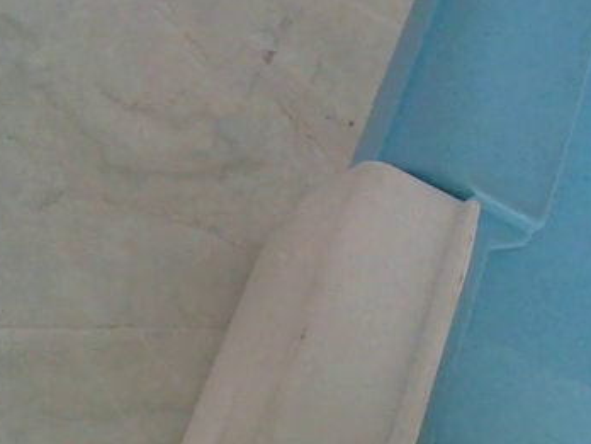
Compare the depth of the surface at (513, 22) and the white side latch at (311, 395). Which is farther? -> surface at (513, 22)
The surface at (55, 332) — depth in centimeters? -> 23.8
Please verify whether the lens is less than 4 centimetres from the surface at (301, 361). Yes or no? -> no
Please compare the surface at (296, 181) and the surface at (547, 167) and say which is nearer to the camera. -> surface at (547, 167)
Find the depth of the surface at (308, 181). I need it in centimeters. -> 28.5
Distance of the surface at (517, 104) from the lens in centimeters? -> 11.2
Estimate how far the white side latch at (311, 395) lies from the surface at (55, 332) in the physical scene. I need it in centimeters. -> 17.3
